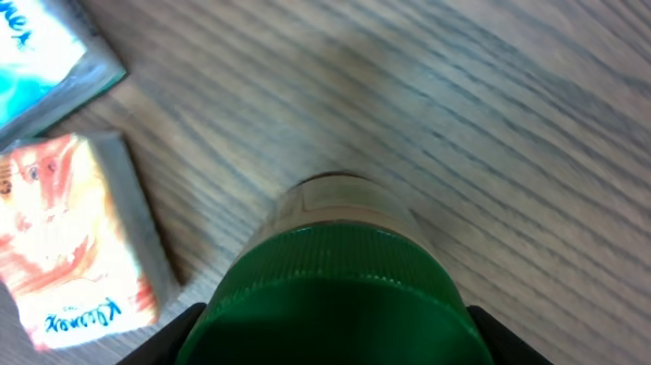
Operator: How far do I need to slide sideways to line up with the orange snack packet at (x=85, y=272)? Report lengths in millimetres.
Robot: left: 94
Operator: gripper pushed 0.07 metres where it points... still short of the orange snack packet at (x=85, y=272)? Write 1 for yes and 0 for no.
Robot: 0
